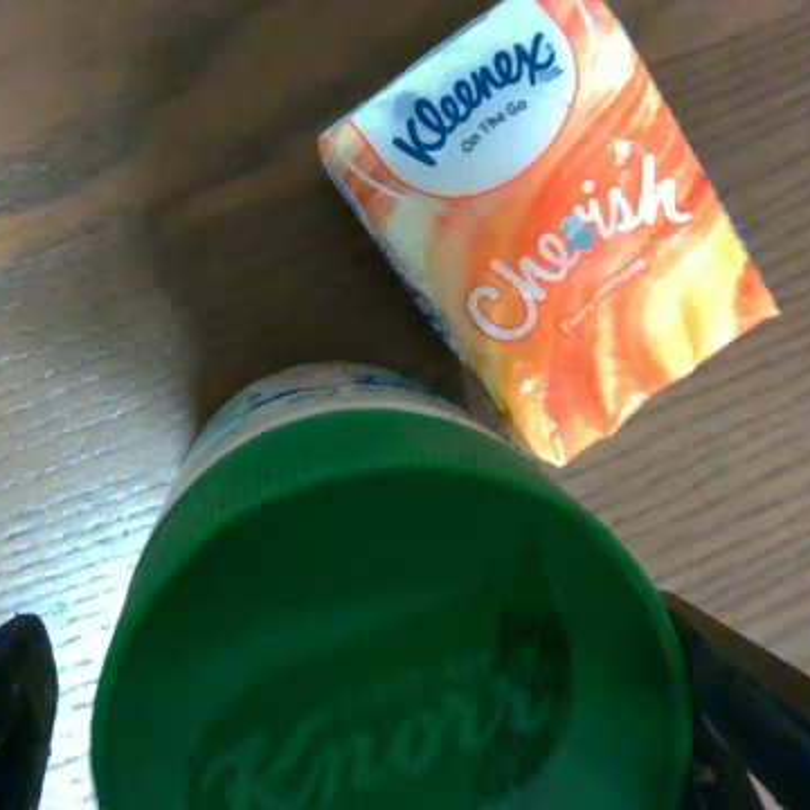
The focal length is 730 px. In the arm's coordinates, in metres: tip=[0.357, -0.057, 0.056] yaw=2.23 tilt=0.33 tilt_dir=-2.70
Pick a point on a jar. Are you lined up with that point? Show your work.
Jar: pixel (388, 619)
Spot straight below the gripper: (324, 669)
Error right in the picture: about 0.005 m
Error up in the picture: about 0.015 m
Picture right, in the arm's axes = (cos(yaw), sin(yaw)) = (cos(2.23), sin(2.23)) = (-0.612, 0.790)
Picture up, in the arm's axes = (-sin(yaw), cos(yaw)) = (-0.790, -0.612)
Move = error right * picture right + error up * picture up = 0.005 * (-0.612, 0.790) + 0.015 * (-0.790, -0.612) = (-0.015, -0.005) m
Goal = tip + move = (0.357, -0.057) + (-0.015, -0.005) = (0.342, -0.062) m
Length of the move = sqrt((-0.015)^2 + (-0.005)^2) = 0.016 m
Lined up (within 0.02 m)? 0.016 < 0.02, so yes
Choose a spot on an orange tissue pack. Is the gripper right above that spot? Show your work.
Orange tissue pack: pixel (547, 214)
Spot straight below the gripper: (324, 669)
Error right in the picture: about 0.040 m
Error up in the picture: about 0.064 m
Picture right, in the arm's axes = (cos(yaw), sin(yaw)) = (cos(2.23), sin(2.23)) = (-0.612, 0.790)
Picture up, in the arm's axes = (-sin(yaw), cos(yaw)) = (-0.790, -0.612)
Move = error right * picture right + error up * picture up = 0.040 * (-0.612, 0.790) + 0.064 * (-0.790, -0.612) = (-0.075, -0.008) m
Goal = tip + move = (0.357, -0.057) + (-0.075, -0.008) = (0.282, -0.065) m
Length of the move = sqrt((-0.075)^2 + (-0.008)^2) = 0.075 m
Lined up (within 0.02 m)? 0.075 >= 0.02, so no
